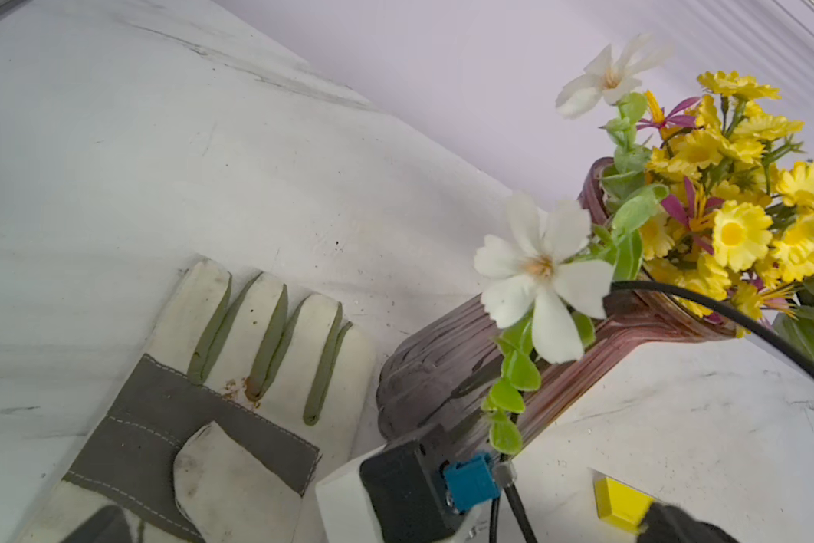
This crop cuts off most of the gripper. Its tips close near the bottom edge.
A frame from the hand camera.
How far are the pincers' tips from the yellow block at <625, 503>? 0.413 m.
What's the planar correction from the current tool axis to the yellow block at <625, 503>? Right by 0.190 m, then down by 0.286 m.
